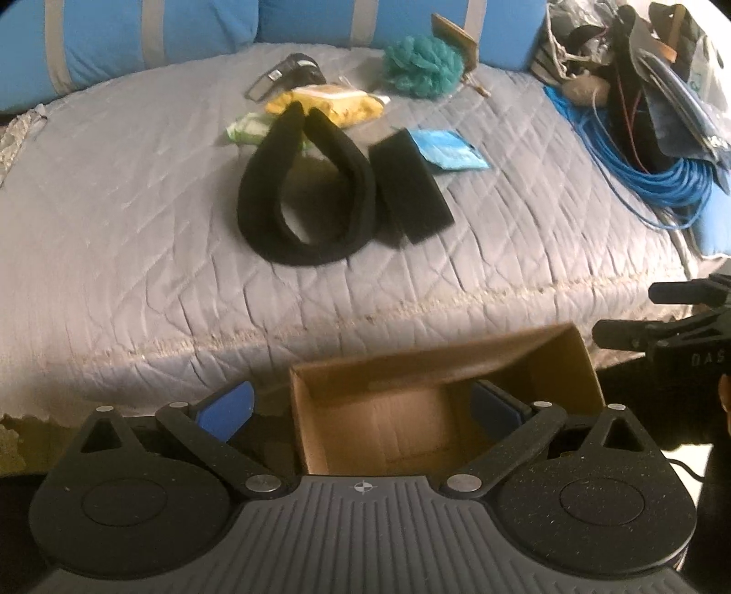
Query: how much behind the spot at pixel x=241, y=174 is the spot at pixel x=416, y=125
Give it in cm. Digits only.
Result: 9.1
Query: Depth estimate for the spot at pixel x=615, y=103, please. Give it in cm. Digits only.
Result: 45.1
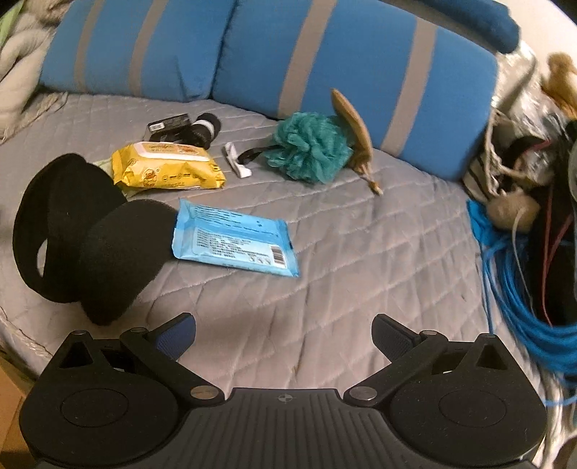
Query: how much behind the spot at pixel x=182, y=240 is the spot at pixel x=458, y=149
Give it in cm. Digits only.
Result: 22.2
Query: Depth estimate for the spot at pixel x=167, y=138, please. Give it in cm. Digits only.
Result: 38.4
